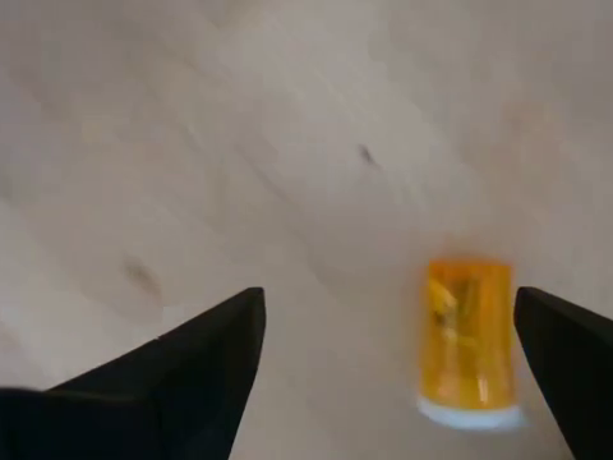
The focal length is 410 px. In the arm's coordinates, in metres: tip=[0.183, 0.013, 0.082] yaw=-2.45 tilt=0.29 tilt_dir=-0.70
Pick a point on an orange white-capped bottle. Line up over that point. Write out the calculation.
Orange white-capped bottle: pixel (468, 400)
Where the gripper would land: (381, 256)
Offset right in the picture ≈ 0.045 m
Offset up in the picture ≈ -0.072 m
Picture right, in the arm's axes = (cos(yaw), sin(yaw)) = (cos(-2.45), sin(-2.45)) = (-0.770, -0.638)
Picture up, in the arm's axes = (-sin(yaw), cos(yaw)) = (0.638, -0.770)
Move = offset right * picture right + offset up * picture up = 0.045 * (-0.770, -0.638) + (-0.072) * (0.638, -0.770) = (-0.081, 0.027) m
Goal = tip + move = (0.183, 0.013) + (-0.081, 0.027) = (0.102, 0.040) m
Distance to move = sqrt((-0.081)^2 + 0.027^2) = 0.085 m
Lined up to begin with (within 0.02 m)? 0.085 >= 0.02, so no
